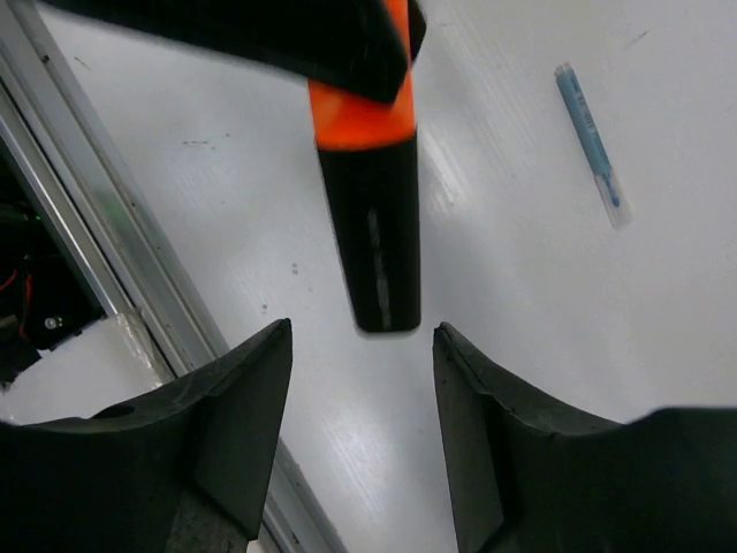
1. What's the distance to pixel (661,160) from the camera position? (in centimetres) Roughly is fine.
It's about 32 centimetres away.
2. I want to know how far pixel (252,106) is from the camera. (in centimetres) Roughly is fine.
35 centimetres, roughly.
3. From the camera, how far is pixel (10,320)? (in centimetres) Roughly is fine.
38 centimetres or so.
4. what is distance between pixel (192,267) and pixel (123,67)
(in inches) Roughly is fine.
I'd say 7 inches.
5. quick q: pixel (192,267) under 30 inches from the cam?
Yep.
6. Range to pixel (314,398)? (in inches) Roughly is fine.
About 15 inches from the camera.
